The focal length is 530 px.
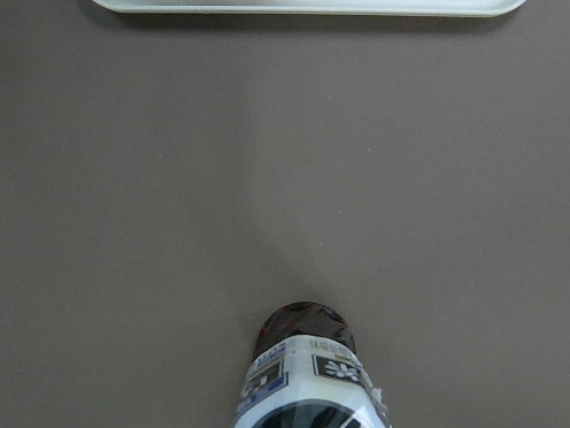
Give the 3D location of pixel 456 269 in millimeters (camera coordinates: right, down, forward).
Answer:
(115, 37, 354)

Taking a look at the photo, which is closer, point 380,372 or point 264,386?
point 264,386

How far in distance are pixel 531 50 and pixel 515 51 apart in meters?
0.01

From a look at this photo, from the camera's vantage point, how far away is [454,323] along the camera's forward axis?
1.160ft

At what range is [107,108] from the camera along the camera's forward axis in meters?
0.36

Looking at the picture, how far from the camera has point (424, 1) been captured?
0.35 meters

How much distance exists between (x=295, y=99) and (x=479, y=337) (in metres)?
0.20

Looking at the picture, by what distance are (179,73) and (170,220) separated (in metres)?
0.10

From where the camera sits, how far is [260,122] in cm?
35.9

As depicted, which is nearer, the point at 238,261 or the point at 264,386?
the point at 264,386

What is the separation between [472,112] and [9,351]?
351mm

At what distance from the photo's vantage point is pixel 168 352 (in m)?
0.36

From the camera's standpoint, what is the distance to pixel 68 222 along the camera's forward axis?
0.36 meters

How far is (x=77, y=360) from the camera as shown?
0.36m

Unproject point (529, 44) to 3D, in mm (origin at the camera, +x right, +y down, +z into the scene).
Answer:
(165, -114, 354)

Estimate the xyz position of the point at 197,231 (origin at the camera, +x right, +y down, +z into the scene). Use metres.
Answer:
(-0.059, 0.012, 0.359)

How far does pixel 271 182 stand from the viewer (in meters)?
0.36

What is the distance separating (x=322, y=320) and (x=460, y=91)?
17.8 cm

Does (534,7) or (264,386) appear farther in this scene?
(534,7)

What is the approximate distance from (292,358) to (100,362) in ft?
0.66

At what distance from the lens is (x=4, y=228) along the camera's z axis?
363mm
